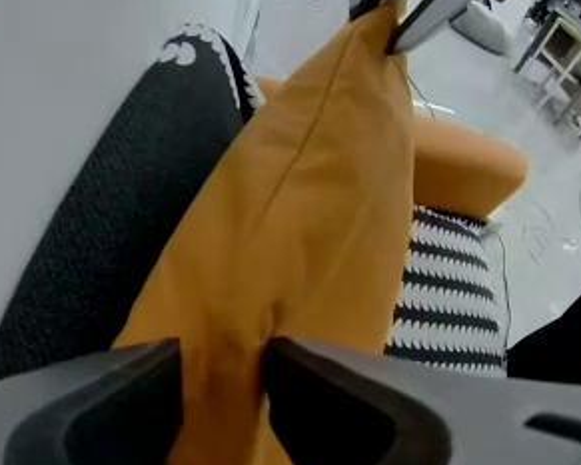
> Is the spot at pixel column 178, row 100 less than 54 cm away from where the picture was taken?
Yes
